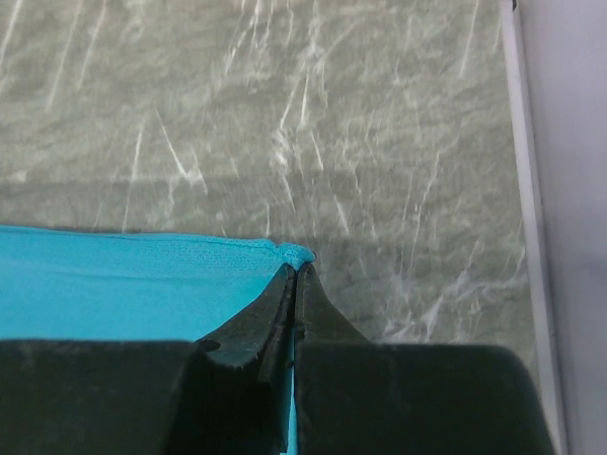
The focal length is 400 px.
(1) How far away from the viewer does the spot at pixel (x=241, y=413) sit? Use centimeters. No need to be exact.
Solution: 5 cm
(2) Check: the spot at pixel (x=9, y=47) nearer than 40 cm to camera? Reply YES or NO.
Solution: YES
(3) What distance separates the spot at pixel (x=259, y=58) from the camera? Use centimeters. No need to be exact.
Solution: 26 cm
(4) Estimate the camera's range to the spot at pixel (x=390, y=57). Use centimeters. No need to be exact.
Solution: 26 cm
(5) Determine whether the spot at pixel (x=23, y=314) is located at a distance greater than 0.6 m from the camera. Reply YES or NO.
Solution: NO
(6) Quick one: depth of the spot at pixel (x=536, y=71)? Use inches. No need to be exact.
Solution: 10 in
